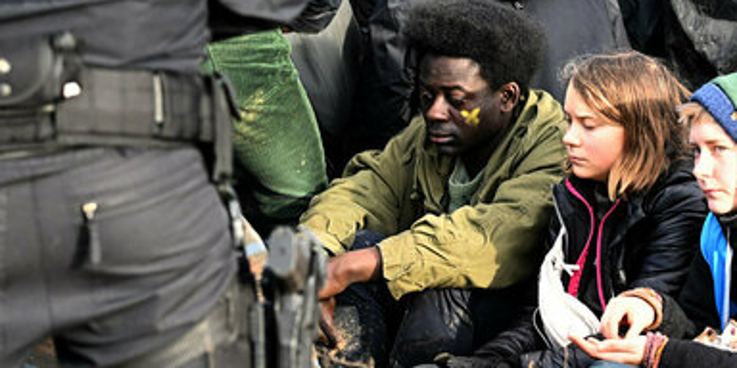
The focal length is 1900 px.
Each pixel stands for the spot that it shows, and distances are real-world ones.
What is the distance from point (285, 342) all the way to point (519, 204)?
7.48 ft

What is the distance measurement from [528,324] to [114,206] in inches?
97.2

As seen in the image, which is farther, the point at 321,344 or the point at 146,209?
the point at 321,344

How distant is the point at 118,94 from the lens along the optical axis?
3416mm

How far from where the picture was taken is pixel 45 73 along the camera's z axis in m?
3.34

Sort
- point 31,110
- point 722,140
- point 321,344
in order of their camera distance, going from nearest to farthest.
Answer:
point 31,110, point 722,140, point 321,344

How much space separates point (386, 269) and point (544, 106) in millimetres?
767

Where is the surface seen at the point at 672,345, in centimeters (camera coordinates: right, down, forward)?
(78, 42, 486)

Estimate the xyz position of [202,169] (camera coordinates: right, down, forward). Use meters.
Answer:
(-0.31, -0.03, 3.58)

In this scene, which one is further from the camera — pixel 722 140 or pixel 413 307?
pixel 413 307

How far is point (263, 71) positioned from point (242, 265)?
95.2 inches

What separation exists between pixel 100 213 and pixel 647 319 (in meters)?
2.03

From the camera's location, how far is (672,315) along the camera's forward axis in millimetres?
5047

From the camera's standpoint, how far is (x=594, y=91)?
5.34 m

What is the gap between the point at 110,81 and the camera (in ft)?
11.2

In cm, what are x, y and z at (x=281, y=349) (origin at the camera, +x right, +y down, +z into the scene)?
(-16, 30, 353)

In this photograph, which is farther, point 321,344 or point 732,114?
point 321,344

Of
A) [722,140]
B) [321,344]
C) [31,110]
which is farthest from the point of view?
[321,344]

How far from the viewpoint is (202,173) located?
357cm

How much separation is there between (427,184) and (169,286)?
8.73ft

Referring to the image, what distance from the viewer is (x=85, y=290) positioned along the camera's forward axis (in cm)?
340

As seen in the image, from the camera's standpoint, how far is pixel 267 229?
6.32m

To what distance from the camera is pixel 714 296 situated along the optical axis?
5.09 m
